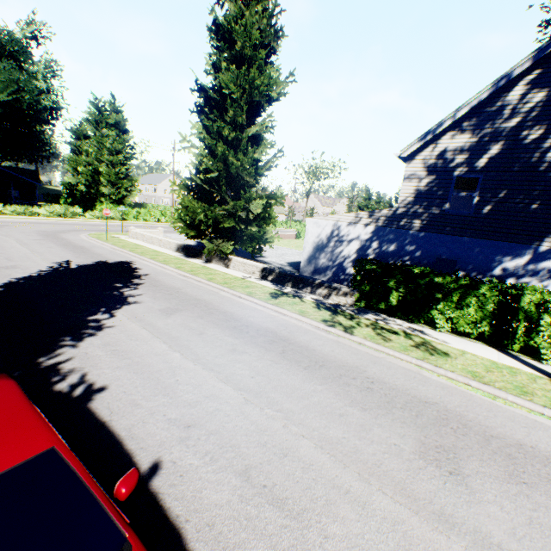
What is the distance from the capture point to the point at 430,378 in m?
6.96

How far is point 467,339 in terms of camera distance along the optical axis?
9523 millimetres

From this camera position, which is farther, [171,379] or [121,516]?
[171,379]

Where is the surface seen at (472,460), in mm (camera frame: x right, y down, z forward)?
(3252, 3053, 4555)

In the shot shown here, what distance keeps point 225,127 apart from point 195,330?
11.2m

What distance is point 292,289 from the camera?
1324 centimetres

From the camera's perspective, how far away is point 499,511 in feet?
12.3

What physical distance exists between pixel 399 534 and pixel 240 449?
228 cm

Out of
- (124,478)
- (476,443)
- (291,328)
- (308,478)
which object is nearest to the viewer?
(124,478)

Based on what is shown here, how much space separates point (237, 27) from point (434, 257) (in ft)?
50.1

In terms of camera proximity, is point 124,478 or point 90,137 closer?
point 124,478

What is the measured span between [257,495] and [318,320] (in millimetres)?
6432

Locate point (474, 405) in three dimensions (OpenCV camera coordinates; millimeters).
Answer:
(4394, 2857, 6074)

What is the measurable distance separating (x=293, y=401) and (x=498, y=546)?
3.27 metres

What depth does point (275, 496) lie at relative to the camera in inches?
142

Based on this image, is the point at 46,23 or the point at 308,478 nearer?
the point at 308,478

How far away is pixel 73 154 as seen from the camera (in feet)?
177

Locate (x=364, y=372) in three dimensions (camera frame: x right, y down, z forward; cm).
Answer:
(222, 241, 686)

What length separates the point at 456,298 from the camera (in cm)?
963

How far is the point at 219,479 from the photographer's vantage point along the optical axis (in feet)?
12.2

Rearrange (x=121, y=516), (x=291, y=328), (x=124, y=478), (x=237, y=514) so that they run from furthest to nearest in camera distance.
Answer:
(x=291, y=328), (x=237, y=514), (x=124, y=478), (x=121, y=516)

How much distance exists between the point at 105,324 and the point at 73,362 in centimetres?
201

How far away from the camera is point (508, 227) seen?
11.0 m
